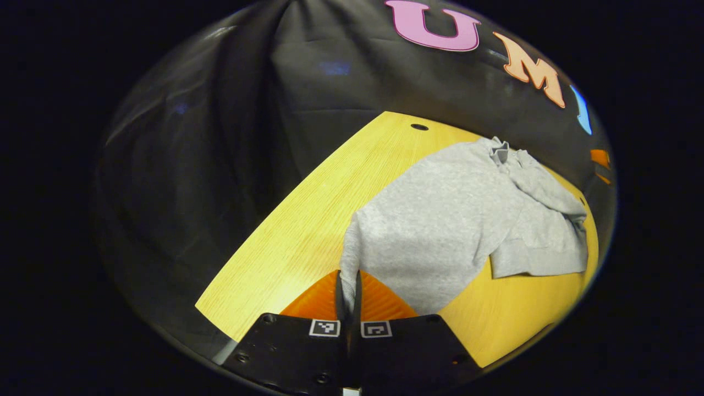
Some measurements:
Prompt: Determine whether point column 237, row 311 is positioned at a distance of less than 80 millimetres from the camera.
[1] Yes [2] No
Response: 2

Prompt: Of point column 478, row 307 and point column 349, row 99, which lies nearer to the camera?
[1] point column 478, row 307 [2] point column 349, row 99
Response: 1

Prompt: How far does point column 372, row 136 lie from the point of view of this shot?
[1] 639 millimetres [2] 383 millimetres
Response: 2

